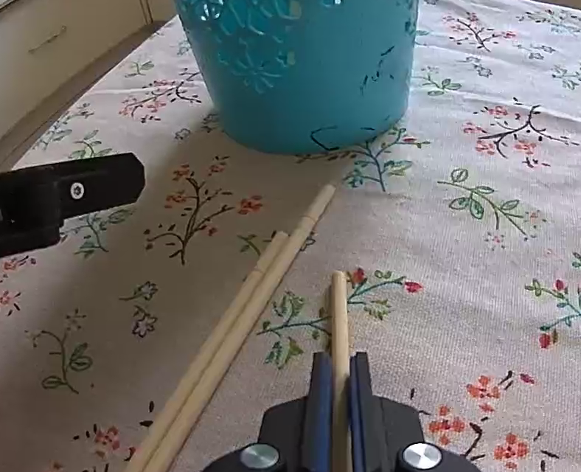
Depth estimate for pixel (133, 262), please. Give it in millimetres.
Approximately 172 mm.
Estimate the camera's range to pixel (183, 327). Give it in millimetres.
148 mm or so.
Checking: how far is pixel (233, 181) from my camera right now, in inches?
8 in or so.
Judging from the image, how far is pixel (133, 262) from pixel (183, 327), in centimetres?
Just about 4 cm.
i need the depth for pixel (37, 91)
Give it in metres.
Looks like 1.13 m.
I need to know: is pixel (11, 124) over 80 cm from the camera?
yes
